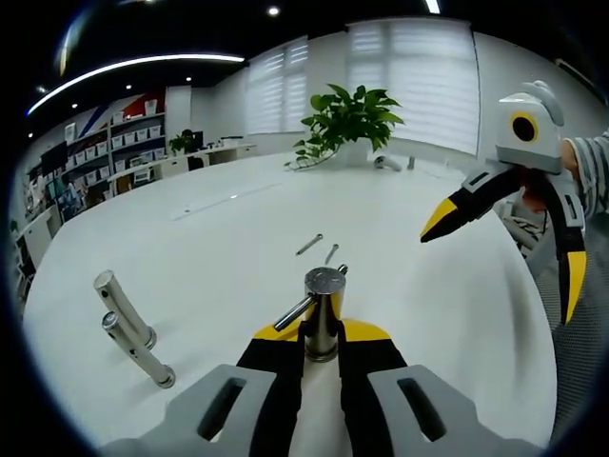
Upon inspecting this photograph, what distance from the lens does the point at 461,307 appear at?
14.7 cm

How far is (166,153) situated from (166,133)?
1.585ft

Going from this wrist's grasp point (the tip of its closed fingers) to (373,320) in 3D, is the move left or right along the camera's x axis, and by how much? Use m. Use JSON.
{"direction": "right", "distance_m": 0.040}

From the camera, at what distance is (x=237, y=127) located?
3.675 m

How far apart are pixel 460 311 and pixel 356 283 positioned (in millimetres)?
108

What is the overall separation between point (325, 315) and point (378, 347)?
0.032m

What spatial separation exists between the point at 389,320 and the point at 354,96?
2.788 ft

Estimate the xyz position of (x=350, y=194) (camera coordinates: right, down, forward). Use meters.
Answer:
(0.072, -0.084, 0.438)

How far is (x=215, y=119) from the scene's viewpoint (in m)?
4.045

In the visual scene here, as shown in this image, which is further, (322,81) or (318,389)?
(322,81)

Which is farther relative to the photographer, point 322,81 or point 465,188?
point 322,81

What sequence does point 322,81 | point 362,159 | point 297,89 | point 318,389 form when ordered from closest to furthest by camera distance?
1. point 318,389
2. point 362,159
3. point 322,81
4. point 297,89

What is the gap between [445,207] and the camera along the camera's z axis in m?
0.162

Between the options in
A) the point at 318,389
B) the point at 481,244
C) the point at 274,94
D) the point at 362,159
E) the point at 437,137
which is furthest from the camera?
the point at 274,94

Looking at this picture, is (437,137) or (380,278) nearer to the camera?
(380,278)

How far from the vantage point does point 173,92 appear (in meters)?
2.943

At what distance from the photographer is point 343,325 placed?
0.099 meters

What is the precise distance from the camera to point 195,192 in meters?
0.447

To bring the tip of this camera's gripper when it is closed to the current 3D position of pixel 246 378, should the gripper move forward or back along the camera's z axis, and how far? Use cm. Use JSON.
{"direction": "back", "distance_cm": 6.4}

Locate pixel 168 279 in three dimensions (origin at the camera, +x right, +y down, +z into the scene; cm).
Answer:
(-15.9, 5.0, 16.7)

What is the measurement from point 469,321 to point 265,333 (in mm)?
171

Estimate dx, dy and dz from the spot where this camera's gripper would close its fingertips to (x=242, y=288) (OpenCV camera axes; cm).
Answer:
(-7.4, -0.8, 5.6)

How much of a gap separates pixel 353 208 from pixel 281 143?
3.252 metres

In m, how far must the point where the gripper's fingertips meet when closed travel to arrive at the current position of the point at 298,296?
0.056

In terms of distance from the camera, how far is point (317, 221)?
30.6 cm

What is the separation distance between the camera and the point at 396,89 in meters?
1.842

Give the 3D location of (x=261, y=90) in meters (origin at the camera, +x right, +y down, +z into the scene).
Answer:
(-1.074, -2.666, 2.996)
